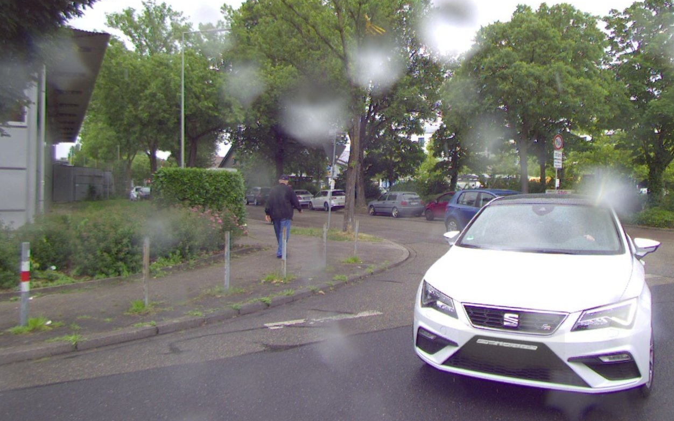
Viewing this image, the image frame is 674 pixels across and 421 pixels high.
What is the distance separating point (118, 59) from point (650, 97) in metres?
25.3

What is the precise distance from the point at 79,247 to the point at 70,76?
12.6m

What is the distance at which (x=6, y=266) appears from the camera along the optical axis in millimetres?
7724

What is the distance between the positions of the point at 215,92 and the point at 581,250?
27271mm

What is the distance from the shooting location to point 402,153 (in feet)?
129

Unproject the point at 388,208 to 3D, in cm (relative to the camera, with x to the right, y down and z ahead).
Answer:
(293, -15, 2948)

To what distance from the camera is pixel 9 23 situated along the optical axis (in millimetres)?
8868

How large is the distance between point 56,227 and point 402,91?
863 inches

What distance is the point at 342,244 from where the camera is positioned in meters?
13.2

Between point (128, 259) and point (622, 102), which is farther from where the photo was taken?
point (622, 102)

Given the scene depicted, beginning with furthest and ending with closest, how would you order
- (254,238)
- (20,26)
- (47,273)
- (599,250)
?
(254,238) → (20,26) → (47,273) → (599,250)

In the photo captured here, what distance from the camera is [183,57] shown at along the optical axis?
26.3 meters

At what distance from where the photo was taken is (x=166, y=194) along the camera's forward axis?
1465 cm

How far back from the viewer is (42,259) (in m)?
8.62

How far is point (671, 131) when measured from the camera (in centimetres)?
1978

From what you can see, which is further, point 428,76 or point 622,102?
point 428,76

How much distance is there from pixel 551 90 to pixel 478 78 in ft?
9.26

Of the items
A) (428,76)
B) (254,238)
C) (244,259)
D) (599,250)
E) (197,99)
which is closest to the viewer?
(599,250)

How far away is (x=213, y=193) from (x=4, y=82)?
273 inches

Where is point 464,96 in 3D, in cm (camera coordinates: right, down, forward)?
(495, -425, 2010)

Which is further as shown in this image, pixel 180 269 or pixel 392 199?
pixel 392 199

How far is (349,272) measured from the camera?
9.29 metres

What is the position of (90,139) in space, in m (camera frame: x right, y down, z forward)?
(-27.21, -7.65, 59.83)
